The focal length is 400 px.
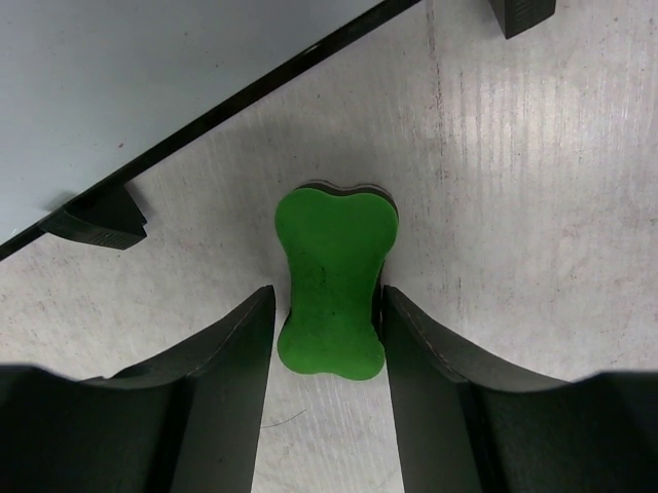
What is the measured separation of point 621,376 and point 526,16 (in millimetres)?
106

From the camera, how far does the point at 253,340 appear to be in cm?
11.2

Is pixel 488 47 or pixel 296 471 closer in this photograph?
pixel 488 47

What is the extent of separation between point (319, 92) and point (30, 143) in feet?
0.292

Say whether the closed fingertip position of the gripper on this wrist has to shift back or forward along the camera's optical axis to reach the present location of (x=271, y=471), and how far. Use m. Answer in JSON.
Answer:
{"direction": "forward", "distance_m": 0.052}

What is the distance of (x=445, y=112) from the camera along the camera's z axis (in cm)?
13.2

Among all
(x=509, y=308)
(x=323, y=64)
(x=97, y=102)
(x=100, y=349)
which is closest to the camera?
(x=97, y=102)

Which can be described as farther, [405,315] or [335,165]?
[335,165]

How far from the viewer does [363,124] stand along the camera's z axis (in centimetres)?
13.7

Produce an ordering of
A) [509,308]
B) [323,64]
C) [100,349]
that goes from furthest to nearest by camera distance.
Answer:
[100,349] > [509,308] > [323,64]

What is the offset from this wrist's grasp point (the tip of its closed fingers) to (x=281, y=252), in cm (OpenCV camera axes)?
(-1.8, -1.8, 0.8)

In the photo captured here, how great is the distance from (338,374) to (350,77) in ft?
0.349

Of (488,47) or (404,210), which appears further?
(404,210)

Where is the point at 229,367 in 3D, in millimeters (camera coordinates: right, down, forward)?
(-22, 25, 87)

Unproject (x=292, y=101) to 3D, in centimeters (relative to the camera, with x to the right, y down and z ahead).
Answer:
(-1.3, -5.2, 13.7)

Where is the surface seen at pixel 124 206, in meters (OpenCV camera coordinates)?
(-0.077, -0.017, 0.149)

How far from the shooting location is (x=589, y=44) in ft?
0.394

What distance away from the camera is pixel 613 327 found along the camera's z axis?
0.149 m

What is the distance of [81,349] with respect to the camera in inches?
7.48

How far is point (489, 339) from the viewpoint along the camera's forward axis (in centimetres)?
15.9

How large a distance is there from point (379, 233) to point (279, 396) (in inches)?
3.83

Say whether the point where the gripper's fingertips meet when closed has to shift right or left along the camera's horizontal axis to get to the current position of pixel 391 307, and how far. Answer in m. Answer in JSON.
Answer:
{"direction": "right", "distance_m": 0.021}

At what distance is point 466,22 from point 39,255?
0.191 meters

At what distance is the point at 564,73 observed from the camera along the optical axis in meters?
0.124

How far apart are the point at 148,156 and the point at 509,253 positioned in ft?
0.420

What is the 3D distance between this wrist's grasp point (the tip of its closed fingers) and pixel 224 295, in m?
0.047

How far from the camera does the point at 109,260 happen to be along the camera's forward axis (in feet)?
0.559
